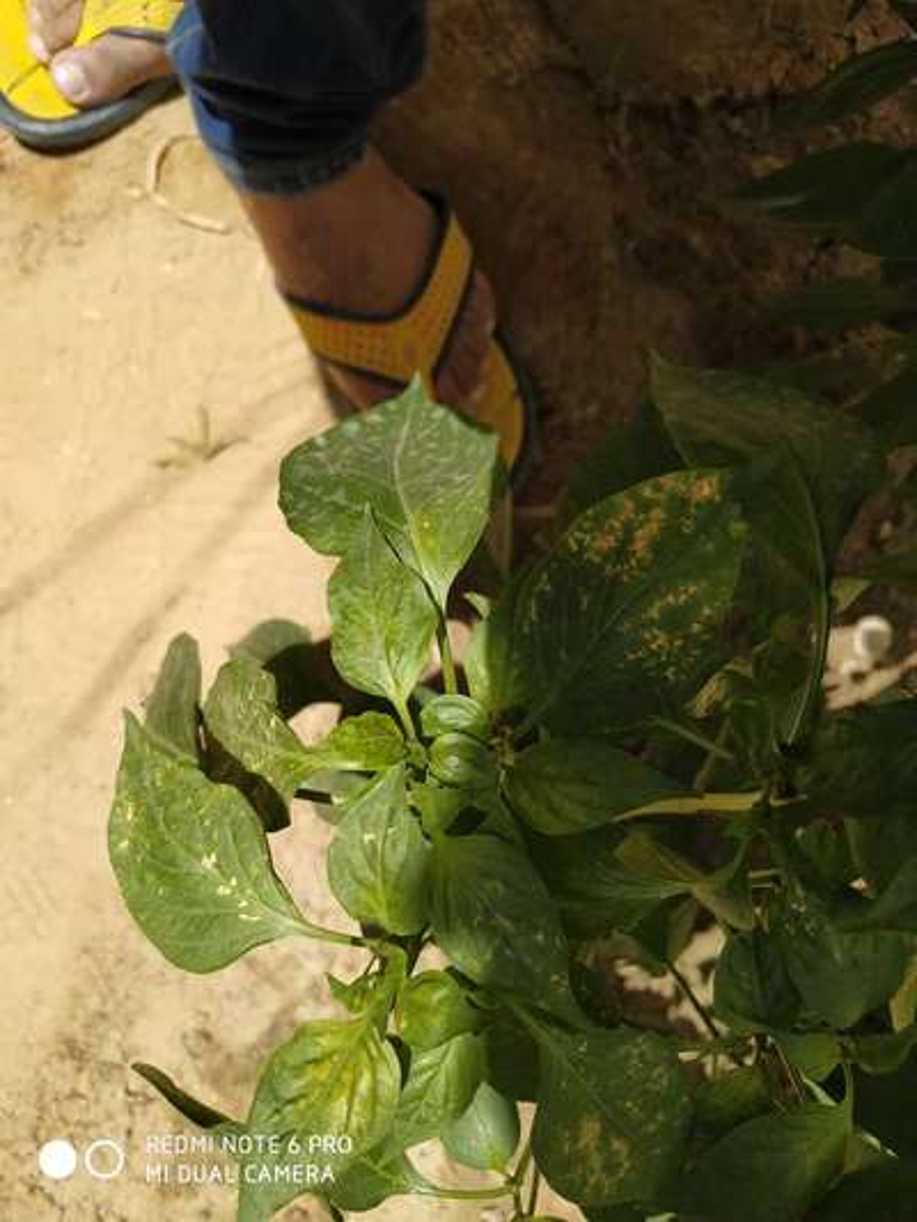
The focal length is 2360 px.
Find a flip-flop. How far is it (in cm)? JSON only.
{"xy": [429, 345], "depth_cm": 116.2}
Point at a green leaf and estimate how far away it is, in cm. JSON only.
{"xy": [193, 860], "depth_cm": 69.0}
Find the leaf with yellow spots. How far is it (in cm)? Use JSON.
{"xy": [631, 604], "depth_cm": 67.3}
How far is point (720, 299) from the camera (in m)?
1.13
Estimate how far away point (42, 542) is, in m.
1.19
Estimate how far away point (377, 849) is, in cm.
67.0
